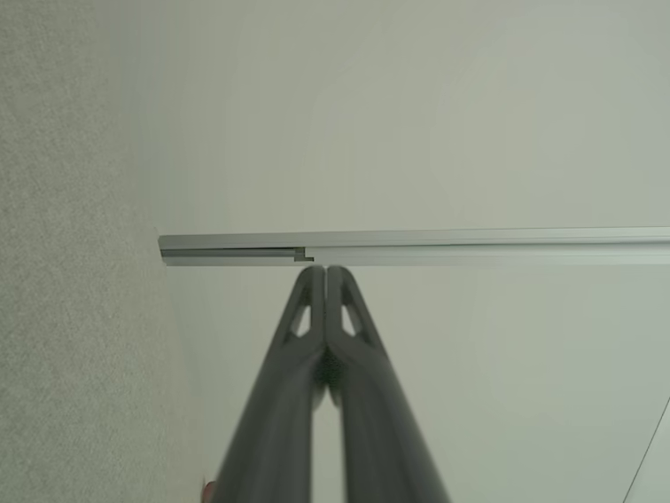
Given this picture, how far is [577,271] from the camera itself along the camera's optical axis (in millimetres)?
785

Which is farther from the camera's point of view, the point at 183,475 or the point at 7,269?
the point at 183,475

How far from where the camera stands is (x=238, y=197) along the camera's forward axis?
0.713 m

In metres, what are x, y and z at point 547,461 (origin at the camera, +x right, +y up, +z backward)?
(0.507, -0.501, -1.026)

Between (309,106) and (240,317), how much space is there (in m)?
0.413

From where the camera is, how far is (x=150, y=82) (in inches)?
24.59

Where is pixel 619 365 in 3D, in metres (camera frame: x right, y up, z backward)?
(0.590, -0.237, -0.889)

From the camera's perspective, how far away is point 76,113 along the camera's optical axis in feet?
0.921

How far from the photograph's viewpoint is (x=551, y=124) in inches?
26.04

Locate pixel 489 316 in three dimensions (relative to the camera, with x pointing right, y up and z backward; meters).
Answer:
(0.296, -0.123, -0.830)

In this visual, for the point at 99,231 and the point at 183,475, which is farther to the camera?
the point at 183,475

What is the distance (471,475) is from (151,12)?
1.148 metres

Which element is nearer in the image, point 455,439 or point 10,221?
point 10,221

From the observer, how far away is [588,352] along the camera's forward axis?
872 mm

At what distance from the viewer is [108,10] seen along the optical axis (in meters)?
0.577

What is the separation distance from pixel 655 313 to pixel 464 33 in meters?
0.653

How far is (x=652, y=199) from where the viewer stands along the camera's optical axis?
28.37 inches

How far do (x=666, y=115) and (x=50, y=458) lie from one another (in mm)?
856

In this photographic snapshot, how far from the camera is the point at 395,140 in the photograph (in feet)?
2.201

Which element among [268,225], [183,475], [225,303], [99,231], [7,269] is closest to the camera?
[7,269]

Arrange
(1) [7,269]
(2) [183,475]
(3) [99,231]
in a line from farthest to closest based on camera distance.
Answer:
1. (2) [183,475]
2. (3) [99,231]
3. (1) [7,269]

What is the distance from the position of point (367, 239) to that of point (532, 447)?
67.4cm

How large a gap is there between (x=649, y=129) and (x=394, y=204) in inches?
16.23
